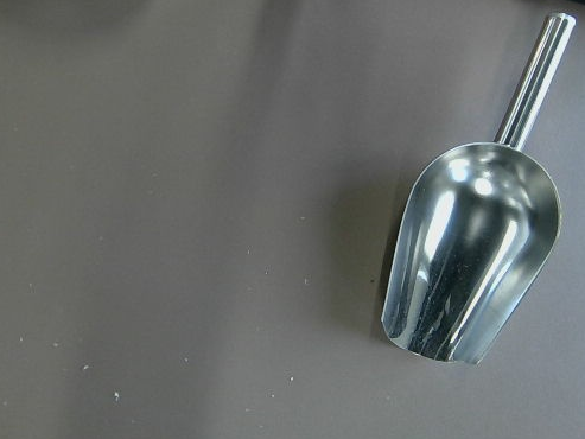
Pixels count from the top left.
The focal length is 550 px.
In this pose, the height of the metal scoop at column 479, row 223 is 0.055 meters.
